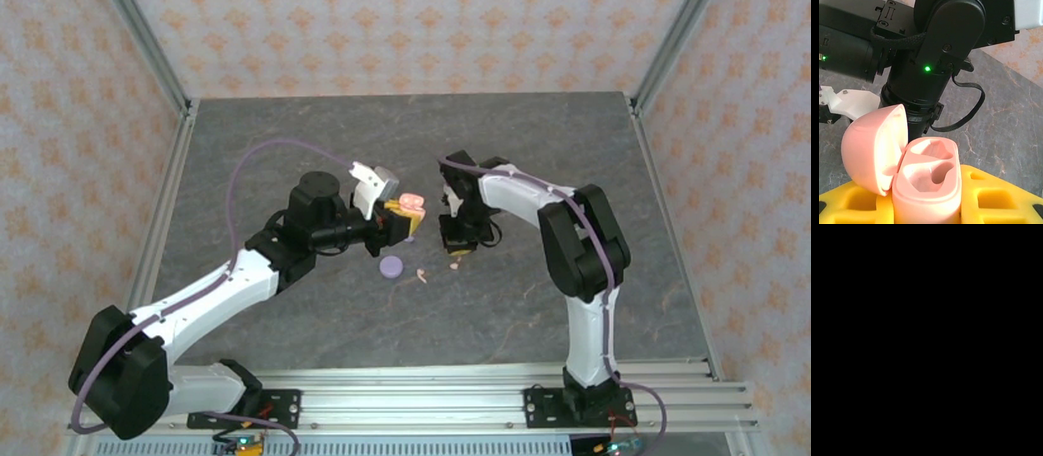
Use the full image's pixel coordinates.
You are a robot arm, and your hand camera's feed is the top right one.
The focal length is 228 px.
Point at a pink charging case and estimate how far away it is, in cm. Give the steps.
Position in the image: (928, 171)
Opposite edges: (845, 168), (960, 168)
Span in the image = 960 - 845 = 115 px
Actual span ≈ 3.6 cm
Depth = focal length × actual span / span in the image = 228 × 3.6 / 115 = 7.1 cm
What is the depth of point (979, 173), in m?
0.079
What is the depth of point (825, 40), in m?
0.178
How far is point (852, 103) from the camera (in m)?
0.260
